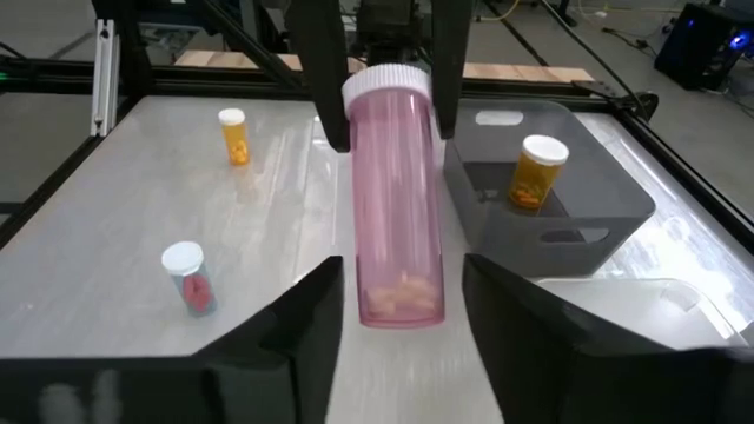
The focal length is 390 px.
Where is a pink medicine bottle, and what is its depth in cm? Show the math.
Location: (385, 92)
Endpoints: (384, 64), (404, 327)
Size in pixels = √((404 − 384)² + (327 − 64)²) = 264 px
Actual size ≈ 6.3 cm
Depth = focal length × actual size / size in pixels = 390 × 6.3 / 264 = 9.3 cm
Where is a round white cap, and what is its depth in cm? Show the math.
Location: (182, 254)
Endpoints: (161, 258), (203, 258)
Size in pixels = 203 − 161 = 42 px
Actual size ≈ 2.8 cm
Depth = focal length × actual size / size in pixels = 390 × 2.8 / 42 = 26.0 cm
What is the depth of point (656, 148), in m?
0.508
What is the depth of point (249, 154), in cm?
46.5
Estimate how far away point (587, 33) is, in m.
3.494
